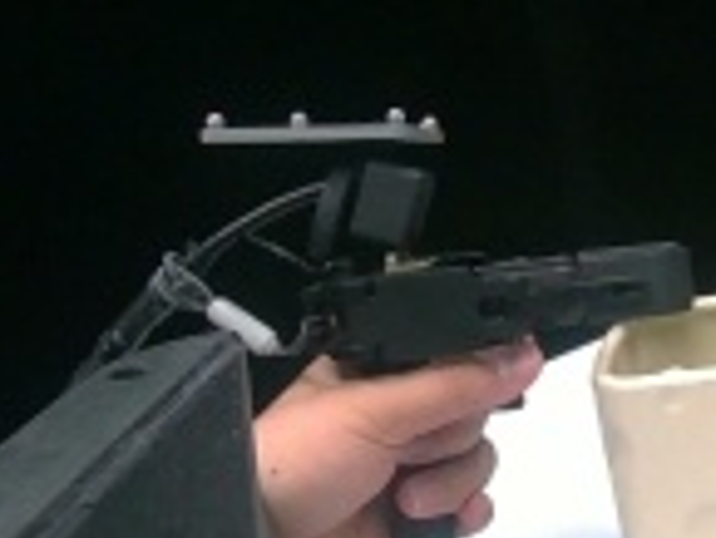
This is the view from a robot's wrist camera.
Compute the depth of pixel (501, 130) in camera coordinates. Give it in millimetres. 1413 millimetres
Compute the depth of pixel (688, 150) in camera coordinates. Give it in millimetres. 1527 millimetres
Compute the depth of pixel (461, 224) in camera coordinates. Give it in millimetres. 1402 millimetres
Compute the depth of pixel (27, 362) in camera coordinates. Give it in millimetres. 1215 millimetres
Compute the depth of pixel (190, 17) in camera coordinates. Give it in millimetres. 1257 millimetres
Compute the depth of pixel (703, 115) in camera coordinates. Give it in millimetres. 1525 millimetres
